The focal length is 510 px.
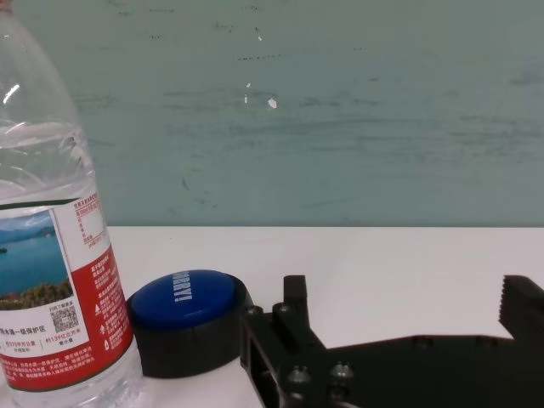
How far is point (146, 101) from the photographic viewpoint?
51.7cm

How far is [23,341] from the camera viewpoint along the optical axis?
22.9 cm

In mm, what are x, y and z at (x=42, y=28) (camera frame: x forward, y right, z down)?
(521, -239, -183)

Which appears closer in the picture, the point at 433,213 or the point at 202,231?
the point at 433,213

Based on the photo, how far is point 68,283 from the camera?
22.9cm

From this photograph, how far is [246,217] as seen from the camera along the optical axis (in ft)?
1.74

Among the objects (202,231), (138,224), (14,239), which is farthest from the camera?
(138,224)

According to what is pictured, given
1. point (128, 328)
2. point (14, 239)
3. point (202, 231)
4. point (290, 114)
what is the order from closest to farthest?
point (14, 239) < point (128, 328) < point (290, 114) < point (202, 231)

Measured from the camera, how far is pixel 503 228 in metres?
0.46

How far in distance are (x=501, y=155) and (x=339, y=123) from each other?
141 mm

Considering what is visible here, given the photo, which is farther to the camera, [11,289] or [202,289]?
[202,289]

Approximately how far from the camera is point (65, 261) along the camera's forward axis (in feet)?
0.74

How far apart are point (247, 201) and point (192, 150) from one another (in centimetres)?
7.6

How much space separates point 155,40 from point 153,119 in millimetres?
76

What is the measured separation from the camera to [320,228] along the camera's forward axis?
501 mm

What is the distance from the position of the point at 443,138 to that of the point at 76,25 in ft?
1.20

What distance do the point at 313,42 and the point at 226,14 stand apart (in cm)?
8.3

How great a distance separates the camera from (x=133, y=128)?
532mm

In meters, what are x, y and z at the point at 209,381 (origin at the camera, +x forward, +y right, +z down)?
(0.293, -0.040, 0.096)

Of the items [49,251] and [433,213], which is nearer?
[49,251]

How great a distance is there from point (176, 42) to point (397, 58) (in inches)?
8.07

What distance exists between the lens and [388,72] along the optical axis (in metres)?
0.44

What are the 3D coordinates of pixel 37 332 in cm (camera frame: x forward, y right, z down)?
(22.7, -10.6, 5.3)
